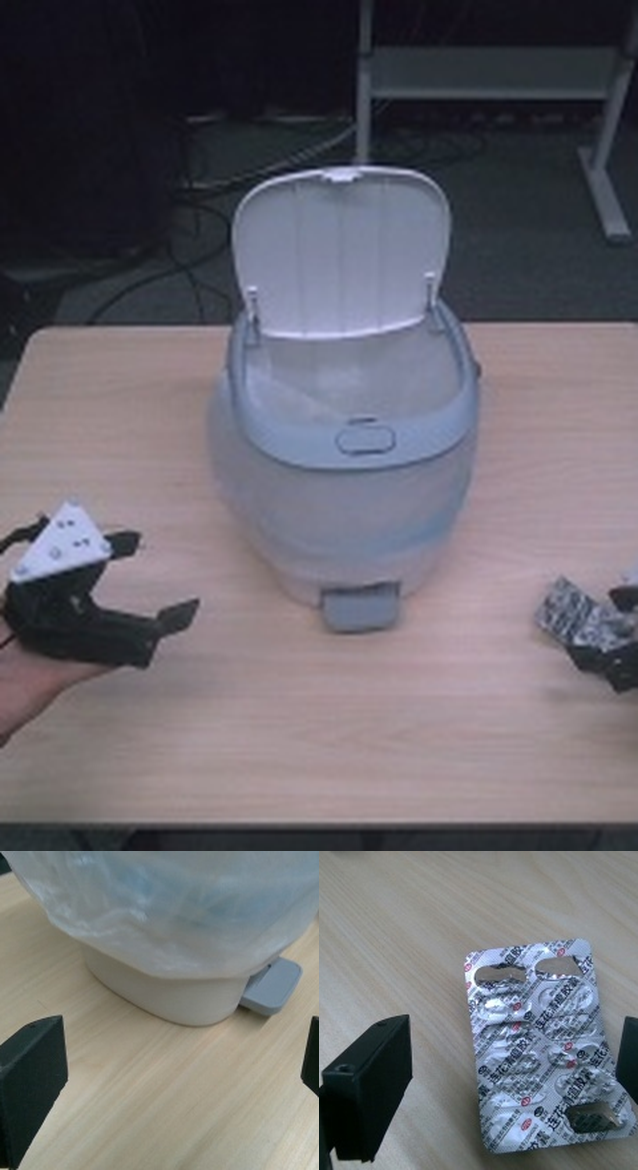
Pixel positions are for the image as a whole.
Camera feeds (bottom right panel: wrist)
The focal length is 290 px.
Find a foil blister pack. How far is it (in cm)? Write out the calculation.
Position in the image: (544, 1044)
Edges: (535, 943), (561, 1145)
Span in pixels = sqrt((561 - 535)^2 + (1145 - 943)^2) = 204 px
True span ≈ 8.3 cm
Depth = focal length * true span / span in pixels = 290 * 8.3 / 204 = 11.8 cm
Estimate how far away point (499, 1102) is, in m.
0.113
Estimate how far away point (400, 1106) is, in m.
0.126
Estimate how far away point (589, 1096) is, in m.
0.112
